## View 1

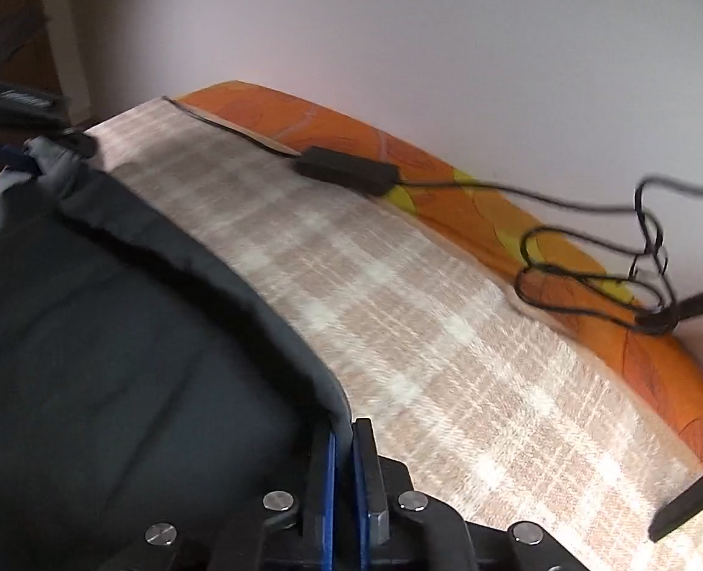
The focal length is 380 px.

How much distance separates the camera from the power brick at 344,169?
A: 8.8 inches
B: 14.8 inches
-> A: 8.8 inches
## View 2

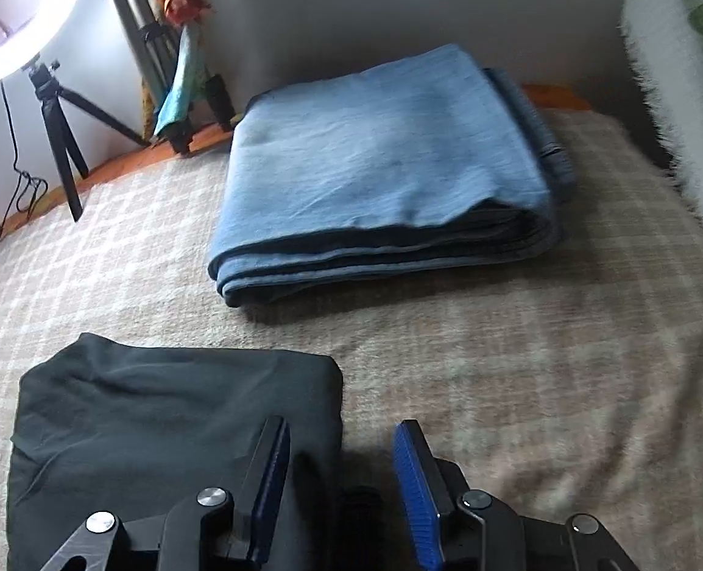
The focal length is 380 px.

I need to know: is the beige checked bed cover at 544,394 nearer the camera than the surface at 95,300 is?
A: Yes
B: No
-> A: Yes
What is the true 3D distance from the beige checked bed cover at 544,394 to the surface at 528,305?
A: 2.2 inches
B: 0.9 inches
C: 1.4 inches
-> A: 2.2 inches
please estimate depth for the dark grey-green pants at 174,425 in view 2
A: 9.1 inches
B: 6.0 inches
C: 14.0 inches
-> B: 6.0 inches
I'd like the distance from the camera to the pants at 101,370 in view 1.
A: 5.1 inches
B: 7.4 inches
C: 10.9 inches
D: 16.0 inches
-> A: 5.1 inches
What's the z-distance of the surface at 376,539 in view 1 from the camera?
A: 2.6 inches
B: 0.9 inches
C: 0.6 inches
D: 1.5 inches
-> A: 2.6 inches
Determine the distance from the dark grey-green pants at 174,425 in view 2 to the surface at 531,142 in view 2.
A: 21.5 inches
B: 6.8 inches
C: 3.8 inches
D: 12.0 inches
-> D: 12.0 inches
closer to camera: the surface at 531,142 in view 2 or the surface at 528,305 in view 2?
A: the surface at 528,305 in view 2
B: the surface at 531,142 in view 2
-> A: the surface at 528,305 in view 2
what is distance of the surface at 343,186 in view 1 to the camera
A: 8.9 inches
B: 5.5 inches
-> A: 8.9 inches
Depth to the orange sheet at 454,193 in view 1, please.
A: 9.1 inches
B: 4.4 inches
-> A: 9.1 inches
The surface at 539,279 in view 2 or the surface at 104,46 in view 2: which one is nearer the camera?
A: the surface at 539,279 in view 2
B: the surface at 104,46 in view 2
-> A: the surface at 539,279 in view 2
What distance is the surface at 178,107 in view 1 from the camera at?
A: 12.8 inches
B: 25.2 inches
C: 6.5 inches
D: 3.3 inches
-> A: 12.8 inches
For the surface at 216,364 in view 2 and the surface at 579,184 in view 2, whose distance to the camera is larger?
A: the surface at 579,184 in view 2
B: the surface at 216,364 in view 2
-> A: the surface at 579,184 in view 2
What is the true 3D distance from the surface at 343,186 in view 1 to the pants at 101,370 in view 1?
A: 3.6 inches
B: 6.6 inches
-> B: 6.6 inches
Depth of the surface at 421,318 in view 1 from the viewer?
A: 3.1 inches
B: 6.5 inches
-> B: 6.5 inches
